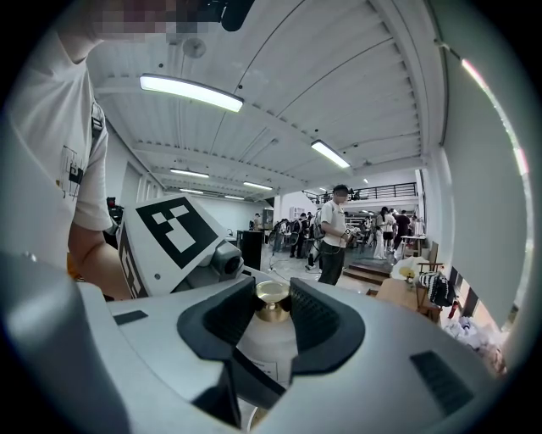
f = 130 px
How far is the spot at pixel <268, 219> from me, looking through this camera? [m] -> ~5.355 meters
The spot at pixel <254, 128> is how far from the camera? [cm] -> ~209.4 centimeters
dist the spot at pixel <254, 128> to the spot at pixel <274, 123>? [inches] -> ~18.1 inches
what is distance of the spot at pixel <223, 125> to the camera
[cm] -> ~197.5 centimeters
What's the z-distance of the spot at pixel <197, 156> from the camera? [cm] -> ~292.6 centimeters
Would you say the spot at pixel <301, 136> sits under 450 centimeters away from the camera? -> yes
